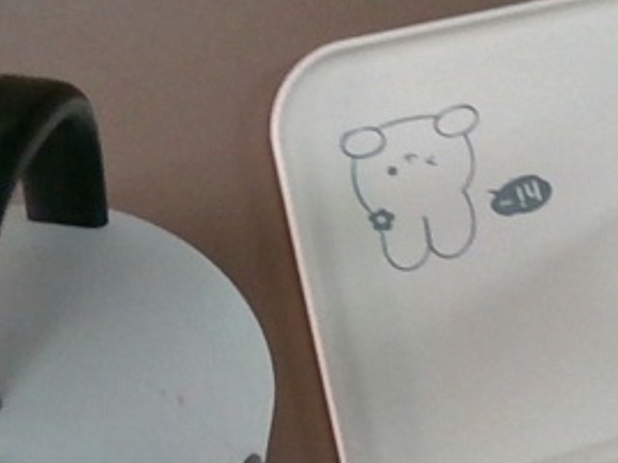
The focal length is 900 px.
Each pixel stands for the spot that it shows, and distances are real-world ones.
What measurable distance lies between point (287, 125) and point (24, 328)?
0.236m

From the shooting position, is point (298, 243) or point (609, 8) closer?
point (298, 243)

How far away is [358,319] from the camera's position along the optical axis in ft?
1.233

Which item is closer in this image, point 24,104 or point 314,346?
point 24,104

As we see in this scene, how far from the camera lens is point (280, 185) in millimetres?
362

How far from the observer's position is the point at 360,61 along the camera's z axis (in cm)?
36.2

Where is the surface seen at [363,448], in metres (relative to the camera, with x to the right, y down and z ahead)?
(0.023, 0.094, 0.384)

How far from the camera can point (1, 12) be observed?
32.8 cm

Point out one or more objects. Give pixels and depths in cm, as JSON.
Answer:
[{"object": "tray", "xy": [554, 408], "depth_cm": 40.5}]

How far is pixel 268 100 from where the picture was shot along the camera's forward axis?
0.357m

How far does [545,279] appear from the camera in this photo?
15.56 inches

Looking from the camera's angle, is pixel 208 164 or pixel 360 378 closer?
pixel 208 164

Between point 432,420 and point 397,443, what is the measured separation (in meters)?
0.018

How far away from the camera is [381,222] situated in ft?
1.223

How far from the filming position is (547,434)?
0.406 meters

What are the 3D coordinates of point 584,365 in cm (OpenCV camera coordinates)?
(12.5, 6.1, 40.6)

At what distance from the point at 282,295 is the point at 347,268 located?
0.029 meters

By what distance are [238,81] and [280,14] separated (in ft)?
0.101
